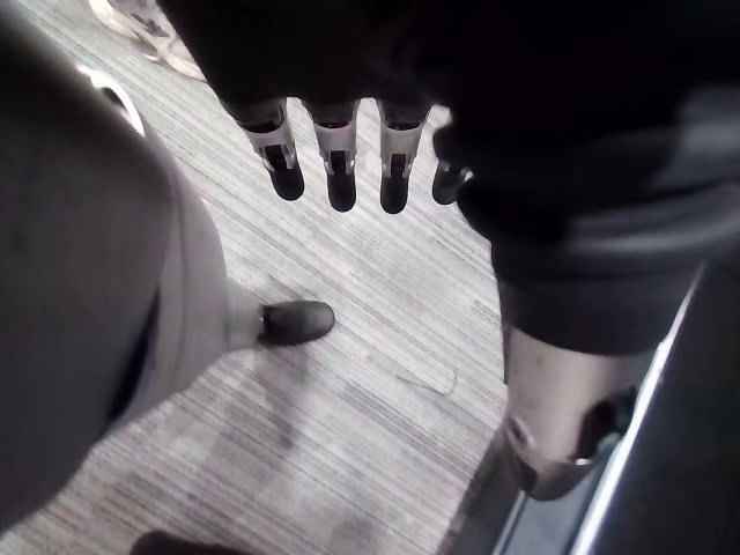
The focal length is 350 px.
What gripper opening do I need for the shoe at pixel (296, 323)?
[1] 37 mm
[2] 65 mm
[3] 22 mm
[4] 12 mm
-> [2]
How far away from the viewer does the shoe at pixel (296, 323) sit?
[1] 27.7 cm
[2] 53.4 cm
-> [2]
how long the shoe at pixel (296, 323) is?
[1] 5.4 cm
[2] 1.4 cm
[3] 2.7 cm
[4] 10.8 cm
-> [4]
